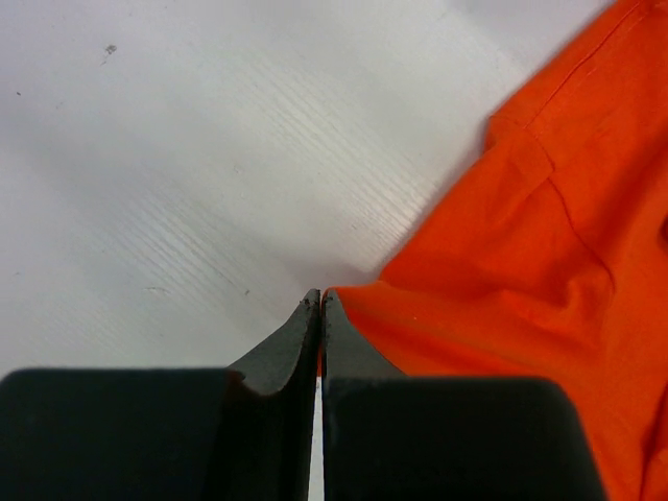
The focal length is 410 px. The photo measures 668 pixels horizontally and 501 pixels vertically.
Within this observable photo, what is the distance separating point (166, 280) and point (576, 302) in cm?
20.4

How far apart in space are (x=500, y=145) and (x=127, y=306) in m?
0.202

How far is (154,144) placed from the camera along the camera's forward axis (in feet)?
0.646

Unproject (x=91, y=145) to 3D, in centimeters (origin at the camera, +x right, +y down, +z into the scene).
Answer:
(-12.1, -5.2, 19.5)

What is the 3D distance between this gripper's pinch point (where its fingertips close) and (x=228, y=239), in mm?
80

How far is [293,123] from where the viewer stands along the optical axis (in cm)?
20.1

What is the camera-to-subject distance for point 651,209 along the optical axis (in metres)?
0.201

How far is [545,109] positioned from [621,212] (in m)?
0.064

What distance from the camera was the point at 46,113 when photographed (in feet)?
0.629

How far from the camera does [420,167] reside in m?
0.207

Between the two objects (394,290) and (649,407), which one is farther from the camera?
(649,407)

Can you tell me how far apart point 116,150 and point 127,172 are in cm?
1.2

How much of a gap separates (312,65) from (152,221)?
0.110m

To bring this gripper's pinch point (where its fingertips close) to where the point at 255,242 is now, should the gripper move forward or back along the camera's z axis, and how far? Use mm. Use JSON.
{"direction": "forward", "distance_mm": 57}

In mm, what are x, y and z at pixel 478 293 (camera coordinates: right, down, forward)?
(67, 20, 199)

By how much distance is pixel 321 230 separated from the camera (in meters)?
0.207

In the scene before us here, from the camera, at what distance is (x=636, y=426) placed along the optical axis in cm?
21.7

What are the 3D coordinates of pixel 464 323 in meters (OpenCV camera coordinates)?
(0.059, 0.033, 0.195)

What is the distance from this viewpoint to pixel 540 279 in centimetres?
20.2

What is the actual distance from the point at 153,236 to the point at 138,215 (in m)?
0.013

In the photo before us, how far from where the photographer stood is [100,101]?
0.633ft

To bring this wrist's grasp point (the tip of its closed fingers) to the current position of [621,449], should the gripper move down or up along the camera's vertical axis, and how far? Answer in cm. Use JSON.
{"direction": "down", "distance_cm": 8.2}

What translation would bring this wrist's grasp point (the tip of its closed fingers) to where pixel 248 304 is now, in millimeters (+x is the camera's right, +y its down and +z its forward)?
(-39, 1, 60)

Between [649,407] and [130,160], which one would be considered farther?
[649,407]

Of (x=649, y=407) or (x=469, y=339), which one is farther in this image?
(x=649, y=407)
